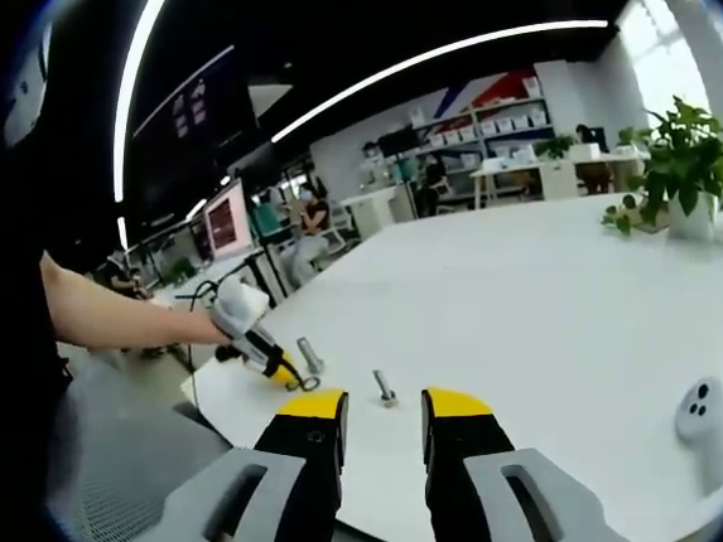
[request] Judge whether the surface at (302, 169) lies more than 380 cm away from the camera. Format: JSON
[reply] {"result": true}
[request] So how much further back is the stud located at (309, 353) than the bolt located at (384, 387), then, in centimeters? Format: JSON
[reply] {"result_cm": 11.4}
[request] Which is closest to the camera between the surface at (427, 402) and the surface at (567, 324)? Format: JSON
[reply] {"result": "surface at (427, 402)"}
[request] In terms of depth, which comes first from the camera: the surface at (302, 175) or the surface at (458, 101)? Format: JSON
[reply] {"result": "surface at (458, 101)"}
